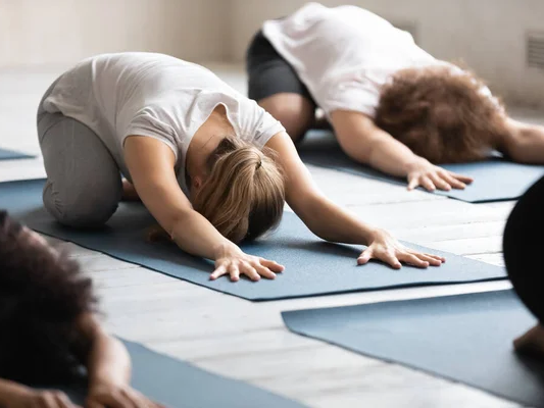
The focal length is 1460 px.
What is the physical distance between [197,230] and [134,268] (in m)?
0.20

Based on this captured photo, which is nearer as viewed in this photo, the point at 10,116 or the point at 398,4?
the point at 10,116

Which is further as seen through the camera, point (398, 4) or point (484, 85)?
point (398, 4)

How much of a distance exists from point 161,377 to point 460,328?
72cm

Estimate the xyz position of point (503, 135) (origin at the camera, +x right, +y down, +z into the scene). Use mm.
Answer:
(934, -278, 5879)

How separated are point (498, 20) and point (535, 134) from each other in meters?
2.93

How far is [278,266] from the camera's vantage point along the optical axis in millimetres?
3644

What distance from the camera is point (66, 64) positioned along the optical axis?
1172 centimetres

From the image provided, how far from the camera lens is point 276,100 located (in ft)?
20.3

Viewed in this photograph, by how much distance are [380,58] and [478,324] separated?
316cm

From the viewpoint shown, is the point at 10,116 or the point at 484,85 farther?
the point at 10,116

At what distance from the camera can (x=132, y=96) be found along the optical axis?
4.17m

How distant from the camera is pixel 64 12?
38.2ft

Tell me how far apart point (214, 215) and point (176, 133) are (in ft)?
0.84

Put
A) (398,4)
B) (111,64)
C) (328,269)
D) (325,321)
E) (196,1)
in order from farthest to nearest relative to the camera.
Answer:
1. (196,1)
2. (398,4)
3. (111,64)
4. (328,269)
5. (325,321)

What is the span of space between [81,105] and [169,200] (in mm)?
883

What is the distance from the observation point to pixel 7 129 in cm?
721

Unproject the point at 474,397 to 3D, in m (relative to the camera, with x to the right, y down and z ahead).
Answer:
(0.35, 0.33, 2.52)

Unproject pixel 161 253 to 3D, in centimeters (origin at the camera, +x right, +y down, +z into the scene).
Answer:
(-30, 13, 395)

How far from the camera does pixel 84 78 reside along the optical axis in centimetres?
454

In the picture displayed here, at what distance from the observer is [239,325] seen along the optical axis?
3102 millimetres

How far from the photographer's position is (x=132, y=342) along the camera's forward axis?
9.64 ft

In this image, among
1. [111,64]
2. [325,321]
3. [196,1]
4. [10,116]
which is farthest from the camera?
[196,1]
